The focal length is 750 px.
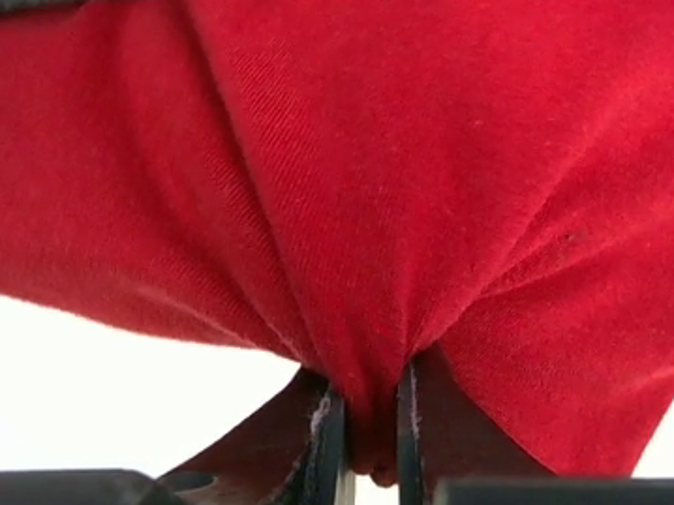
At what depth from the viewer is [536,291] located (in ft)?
0.519

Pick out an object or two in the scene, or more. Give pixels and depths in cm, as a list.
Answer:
- crimson t-shirt [519, 85]: 13.8 cm

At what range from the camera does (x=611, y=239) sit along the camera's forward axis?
0.523 feet

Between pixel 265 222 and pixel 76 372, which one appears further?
pixel 76 372

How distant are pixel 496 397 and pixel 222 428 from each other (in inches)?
3.78

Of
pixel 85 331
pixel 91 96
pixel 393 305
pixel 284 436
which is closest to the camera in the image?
pixel 284 436

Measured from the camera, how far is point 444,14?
0.139m

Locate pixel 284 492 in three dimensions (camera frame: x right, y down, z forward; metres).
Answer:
(-0.005, 0.022, 0.068)

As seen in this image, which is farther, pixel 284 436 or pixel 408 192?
pixel 408 192

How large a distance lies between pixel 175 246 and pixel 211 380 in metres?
0.093

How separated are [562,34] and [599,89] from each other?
1.3cm

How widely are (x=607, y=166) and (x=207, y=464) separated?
10.9 cm

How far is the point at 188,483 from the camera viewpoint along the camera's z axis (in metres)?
0.073

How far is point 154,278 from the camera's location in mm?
133

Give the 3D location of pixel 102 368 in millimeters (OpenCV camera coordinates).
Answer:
(-65, 32, 213)

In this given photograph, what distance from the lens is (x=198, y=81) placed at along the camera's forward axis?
0.451 ft

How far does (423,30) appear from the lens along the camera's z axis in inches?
5.43

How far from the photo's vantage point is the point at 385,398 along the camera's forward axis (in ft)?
0.395
